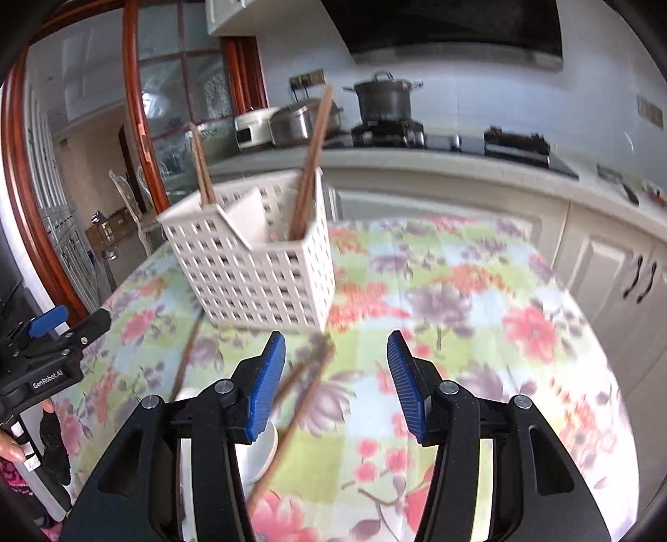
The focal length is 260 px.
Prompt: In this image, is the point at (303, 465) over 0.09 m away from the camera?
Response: yep

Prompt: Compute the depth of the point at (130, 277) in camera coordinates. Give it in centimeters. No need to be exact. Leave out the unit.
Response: 45

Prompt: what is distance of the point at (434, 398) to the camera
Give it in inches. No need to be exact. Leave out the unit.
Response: 3

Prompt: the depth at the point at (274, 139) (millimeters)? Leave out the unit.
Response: 1045

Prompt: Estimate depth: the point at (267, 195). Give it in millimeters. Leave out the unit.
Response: 259

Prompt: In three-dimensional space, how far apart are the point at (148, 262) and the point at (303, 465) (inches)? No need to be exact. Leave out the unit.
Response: 22

